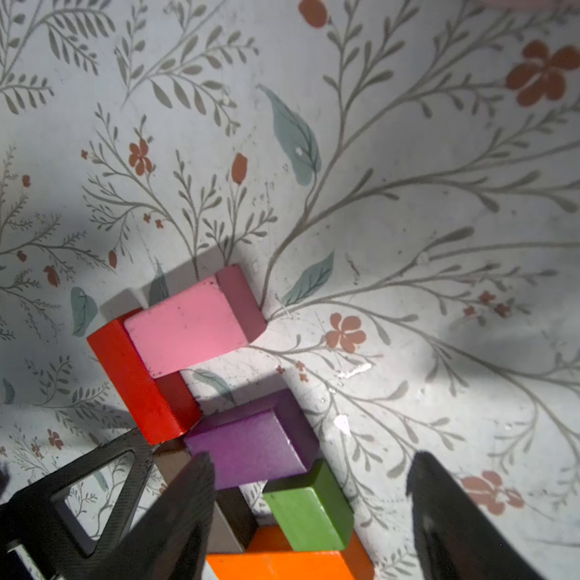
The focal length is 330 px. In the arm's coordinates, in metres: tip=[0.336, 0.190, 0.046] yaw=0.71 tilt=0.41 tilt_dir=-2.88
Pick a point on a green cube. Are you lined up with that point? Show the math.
Green cube: pixel (306, 500)
Where the gripper would land: (356, 392)
Error right in the image ≈ -0.016 m
Error up in the image ≈ -0.044 m
Image right, in the arm's axes = (cos(yaw), sin(yaw)) = (cos(0.71), sin(0.71)) = (0.758, 0.652)
Image up, in the arm's axes = (-sin(yaw), cos(yaw)) = (-0.652, 0.758)
Move = error right × image right + error up × image up = -0.016 × (0.758, 0.652) + (-0.044) × (-0.652, 0.758) = (0.017, -0.044) m
Target = tip + move = (0.336, 0.190) + (0.017, -0.044) = (0.353, 0.146) m
Length of the move = √(0.017² + (-0.044)²) = 0.047 m
Lined up (within 0.02 m)? 0.047 ≥ 0.02, so no
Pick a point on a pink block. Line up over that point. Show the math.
Pink block: pixel (206, 321)
Where the gripper would land: (356, 392)
Error right in the image ≈ -0.057 m
Error up in the image ≈ 0.026 m
Image right, in the arm's axes = (cos(yaw), sin(yaw)) = (cos(0.71), sin(0.71)) = (0.758, 0.652)
Image up, in the arm's axes = (-sin(yaw), cos(yaw)) = (-0.652, 0.758)
Move = error right × image right + error up × image up = -0.057 × (0.758, 0.652) + 0.026 × (-0.652, 0.758) = (-0.060, -0.017) m
Target = tip + move = (0.336, 0.190) + (-0.060, -0.017) = (0.276, 0.173) m
Length of the move = √((-0.060)² + (-0.017)²) = 0.062 m
Lined up to begin with (within 0.02 m)? 0.062 ≥ 0.02, so no
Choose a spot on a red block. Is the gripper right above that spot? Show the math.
Red block: pixel (161, 403)
Where the gripper would land: (356, 392)
Error right in the image ≈ -0.091 m
Error up in the image ≈ -0.020 m
Image right, in the arm's axes = (cos(yaw), sin(yaw)) = (cos(0.71), sin(0.71)) = (0.758, 0.652)
Image up, in the arm's axes = (-sin(yaw), cos(yaw)) = (-0.652, 0.758)
Move = error right × image right + error up × image up = -0.091 × (0.758, 0.652) + (-0.020) × (-0.652, 0.758) = (-0.056, -0.074) m
Target = tip + move = (0.336, 0.190) + (-0.056, -0.074) = (0.280, 0.116) m
Length of the move = √((-0.056)² + (-0.074)²) = 0.093 m
Lined up (within 0.02 m)? 0.093 ≥ 0.02, so no
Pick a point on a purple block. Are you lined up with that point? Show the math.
Purple block: pixel (258, 440)
Where the gripper would land: (356, 392)
Error right in the image ≈ -0.039 m
Error up in the image ≈ -0.023 m
Image right, in the arm's axes = (cos(yaw), sin(yaw)) = (cos(0.71), sin(0.71)) = (0.758, 0.652)
Image up, in the arm's axes = (-sin(yaw), cos(yaw)) = (-0.652, 0.758)
Move = error right × image right + error up × image up = -0.039 × (0.758, 0.652) + (-0.023) × (-0.652, 0.758) = (-0.015, -0.043) m
Target = tip + move = (0.336, 0.190) + (-0.015, -0.043) = (0.321, 0.147) m
Length of the move = √((-0.015)² + (-0.043)²) = 0.046 m
Lined up (within 0.02 m)? 0.046 ≥ 0.02, so no
